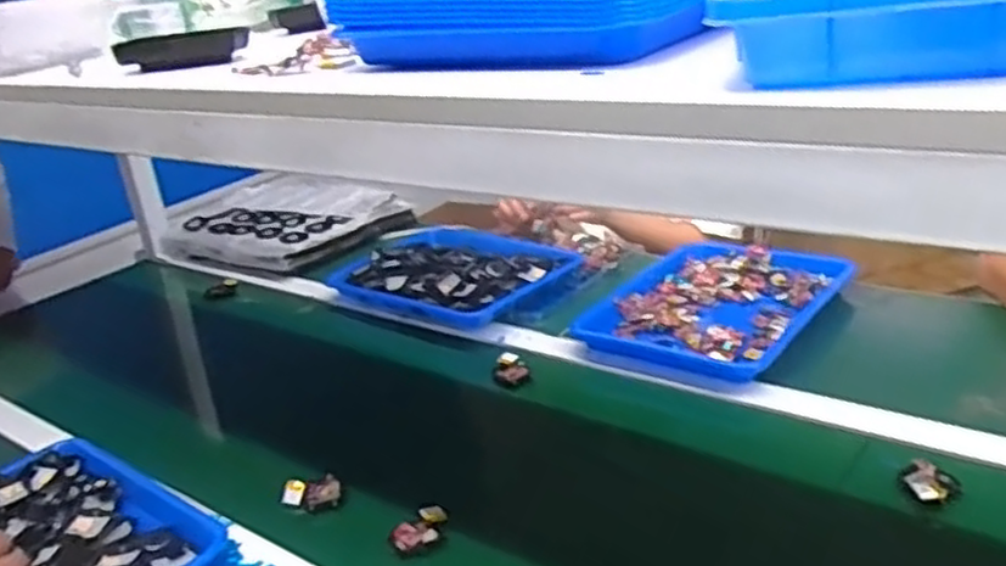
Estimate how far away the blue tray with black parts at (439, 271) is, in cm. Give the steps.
Edge pixels: (329, 285), (582, 262)
Real size ≈ 38.0 cm
Size in pixels = √((582 - 329)² + (285 - 262)²) = 254 px
Focal length ≈ 880 px
Depth = focal length × real size / size in pixels = 880 × 38.0 / 254 = 131.7 cm
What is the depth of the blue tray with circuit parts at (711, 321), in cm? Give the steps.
Edge pixels: (571, 335), (853, 269)
Real size ≈ 36.6 cm
Size in pixels = √((853 - 571)² + (335 - 269)²) = 290 px
Depth = focal length × real size / size in pixels = 880 × 36.6 / 290 = 111.1 cm
